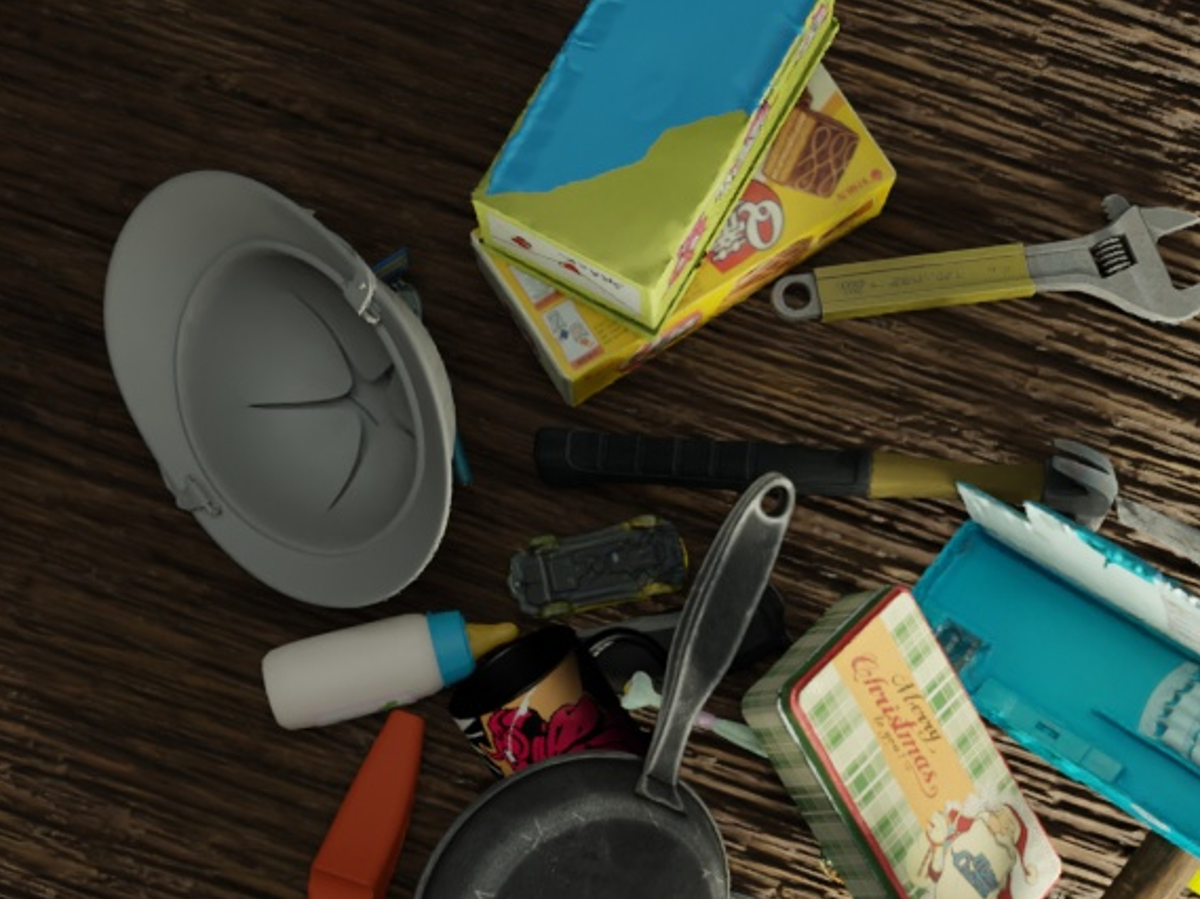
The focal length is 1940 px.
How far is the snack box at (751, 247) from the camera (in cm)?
114.3
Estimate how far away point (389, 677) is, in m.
1.087
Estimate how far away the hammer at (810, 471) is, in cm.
111.0
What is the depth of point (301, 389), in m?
1.046
